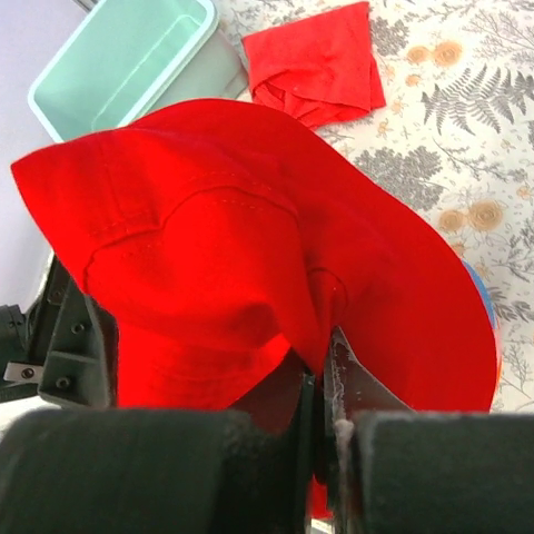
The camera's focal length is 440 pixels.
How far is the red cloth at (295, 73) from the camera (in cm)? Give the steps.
Physical span ≈ 17.6 cm
Edge pixels: (250, 82), (372, 58)
Span in the image = √((372 - 250)² + (82 - 58)²) = 124 px
Distance from the camera = focal length · physical span / span in the image = 440 · 17.6 / 124 = 62.5 cm
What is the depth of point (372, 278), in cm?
13.9
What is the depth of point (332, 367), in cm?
10.1
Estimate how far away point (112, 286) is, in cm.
12.0
